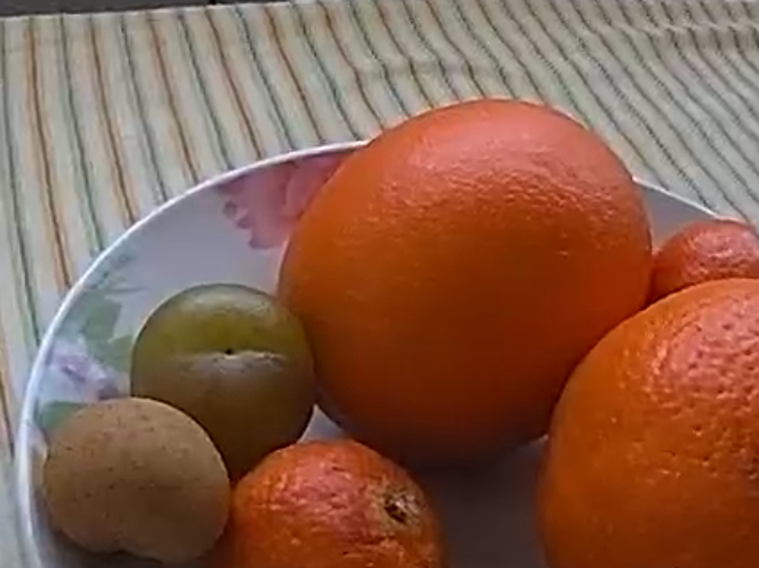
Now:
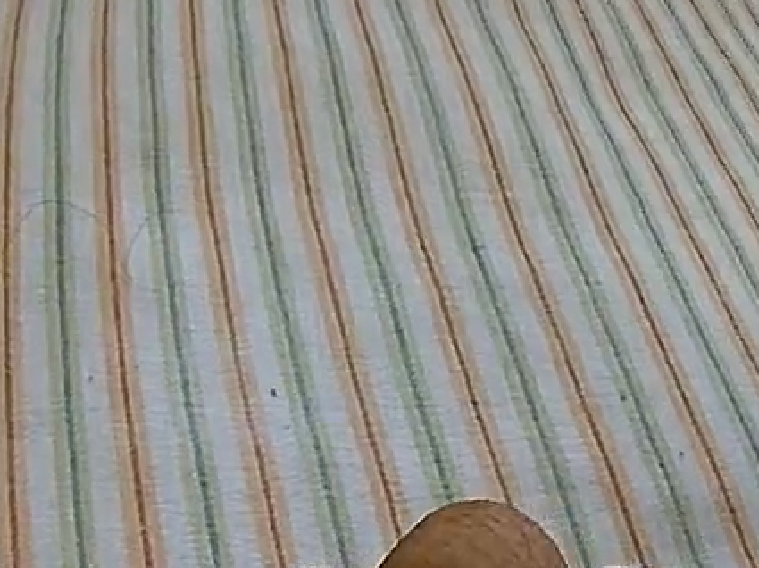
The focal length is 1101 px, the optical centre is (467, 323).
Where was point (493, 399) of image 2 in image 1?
out of view
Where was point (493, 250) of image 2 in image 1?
out of view
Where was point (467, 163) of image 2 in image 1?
out of view
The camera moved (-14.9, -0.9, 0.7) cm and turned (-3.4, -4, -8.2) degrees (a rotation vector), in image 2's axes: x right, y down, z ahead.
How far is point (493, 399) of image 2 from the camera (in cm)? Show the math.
Same point in image 1: out of view, so can't triangulate
Estimated depth ≈ 17.9 cm
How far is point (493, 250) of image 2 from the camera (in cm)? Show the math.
Same point in image 1: out of view, so can't triangulate
Estimated depth ≈ 20.1 cm
